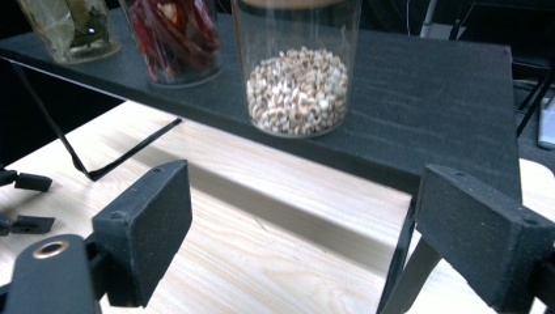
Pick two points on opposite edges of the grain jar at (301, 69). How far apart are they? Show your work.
True size ≈ 5.8 cm
Edge pixels: (242, 69), (352, 69)
Size in the image = 352 − 242 = 110 px
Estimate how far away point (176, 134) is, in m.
0.544
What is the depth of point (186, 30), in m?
0.196
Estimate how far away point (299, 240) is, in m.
0.358
